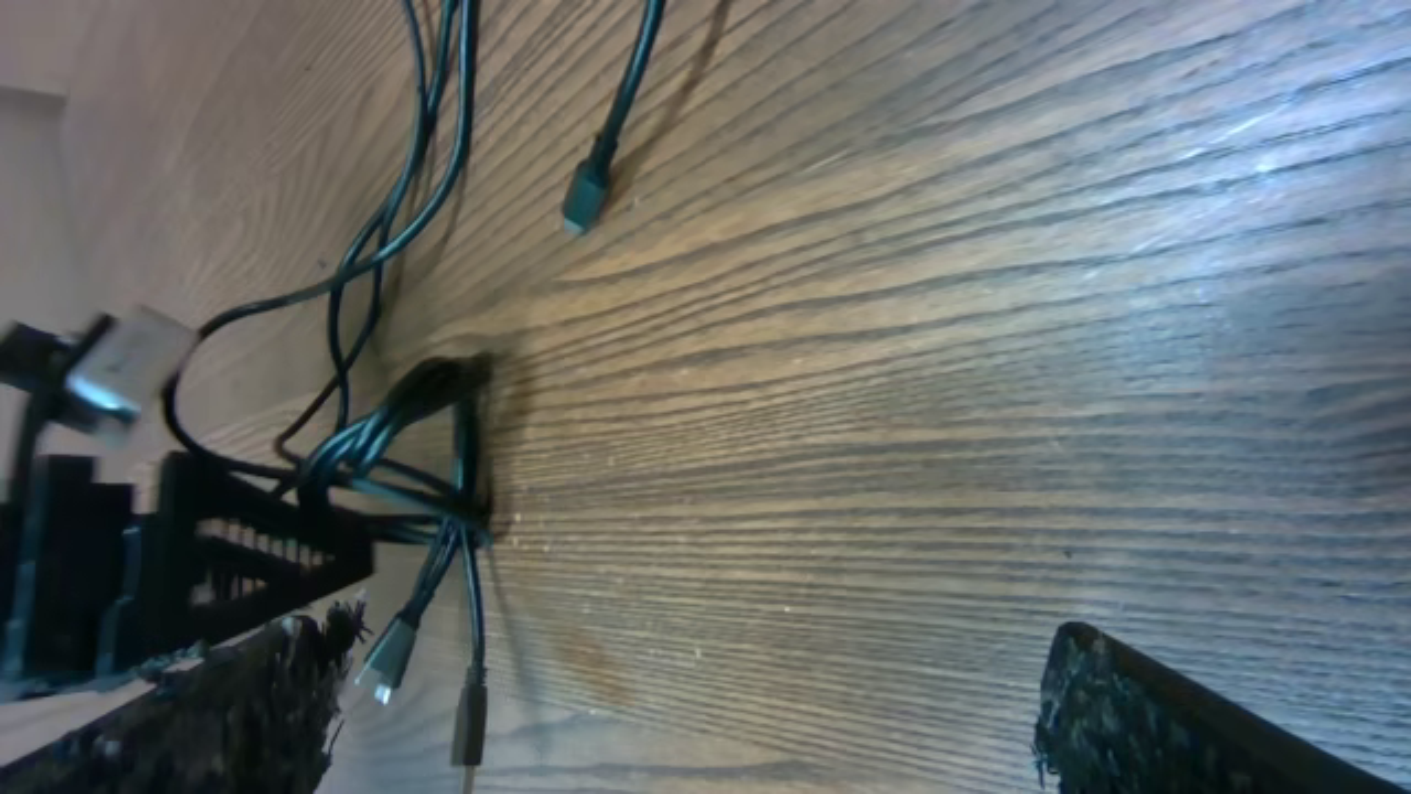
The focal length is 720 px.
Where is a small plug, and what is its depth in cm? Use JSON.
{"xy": [585, 199], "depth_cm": 23.4}
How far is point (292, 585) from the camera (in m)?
0.26
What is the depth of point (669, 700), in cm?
24.7
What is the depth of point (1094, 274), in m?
0.15
